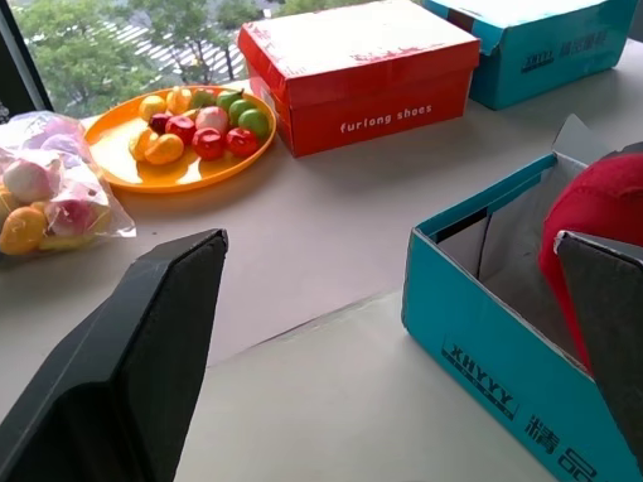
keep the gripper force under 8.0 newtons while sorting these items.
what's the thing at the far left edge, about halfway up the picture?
it's a clear plastic bag with colorful, fruit-like items inside.

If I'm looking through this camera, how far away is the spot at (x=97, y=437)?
64 mm

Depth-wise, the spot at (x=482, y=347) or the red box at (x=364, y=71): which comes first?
the spot at (x=482, y=347)

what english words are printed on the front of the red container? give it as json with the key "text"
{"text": "furlong shoes"}

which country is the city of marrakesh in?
morocco

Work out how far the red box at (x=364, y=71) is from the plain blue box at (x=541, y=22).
210 mm

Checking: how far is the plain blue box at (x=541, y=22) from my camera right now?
503 mm

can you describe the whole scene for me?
a pale surface by a window holds an orange plate of colorful fruit-like items, a bag of similar things, and a few red and teal boxes. dark gripper fingers stick in from both sides, and a rounded red object is at the open teal box on the right. trees and a striped crossing show through the window.

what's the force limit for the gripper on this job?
the gripper force should stay under 8.0 newtons.

